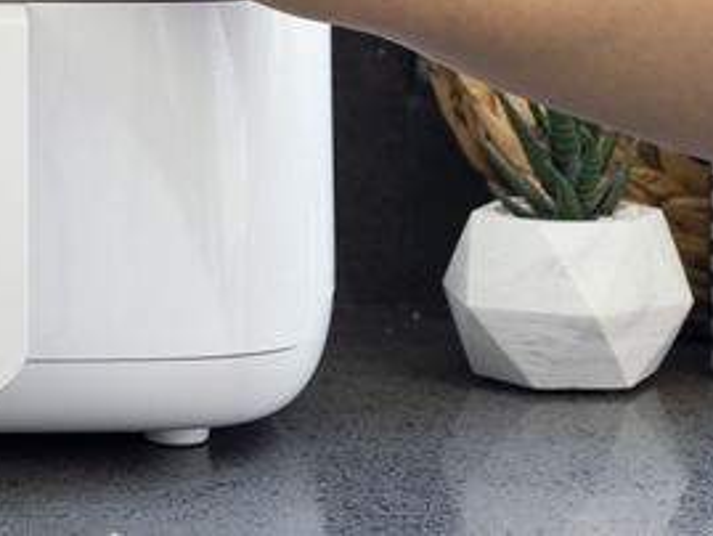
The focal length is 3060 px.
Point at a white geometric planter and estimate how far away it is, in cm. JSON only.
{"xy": [565, 298], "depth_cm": 111.5}
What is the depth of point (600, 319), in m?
1.112
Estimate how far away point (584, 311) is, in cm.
111.3
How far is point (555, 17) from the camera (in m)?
0.861
